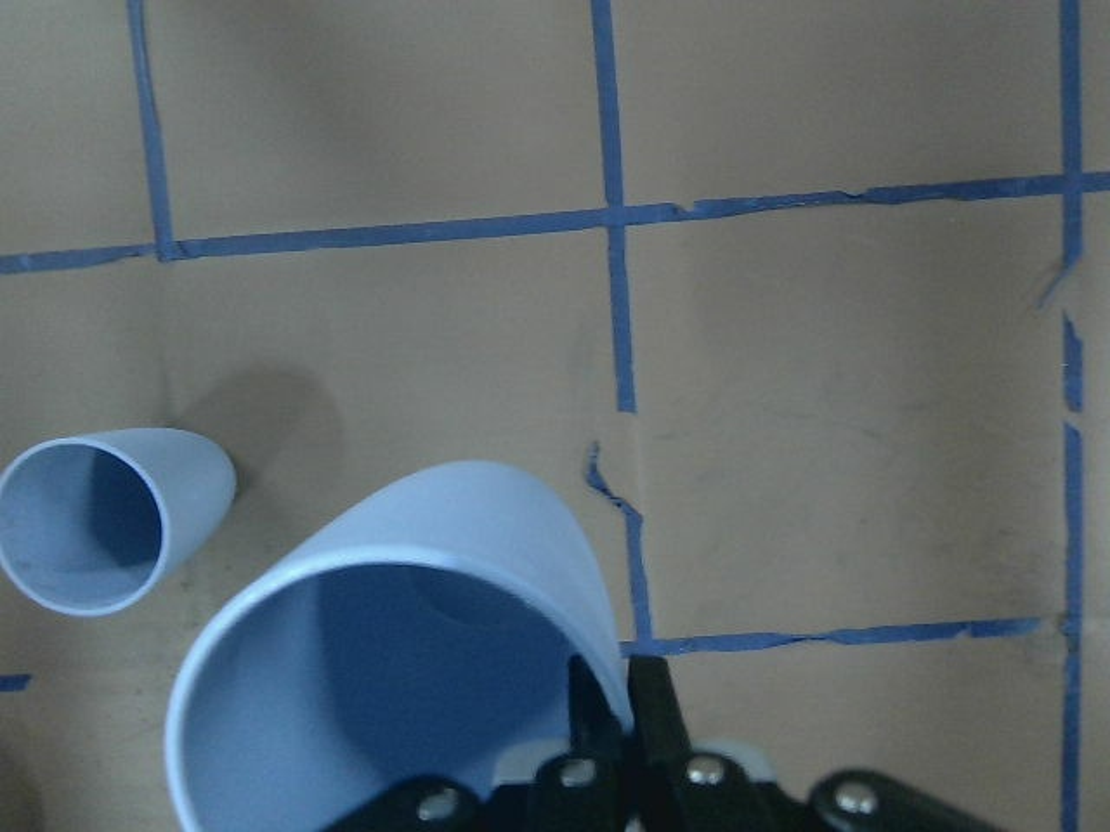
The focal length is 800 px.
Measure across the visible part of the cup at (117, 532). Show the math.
Physical size: about 7.9 cm
Opposite edges: (117, 430), (117, 609)
Size in pixels = 609 - 430 = 179 px
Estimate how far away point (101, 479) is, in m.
0.407
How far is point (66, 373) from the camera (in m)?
0.440
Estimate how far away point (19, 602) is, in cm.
45.9
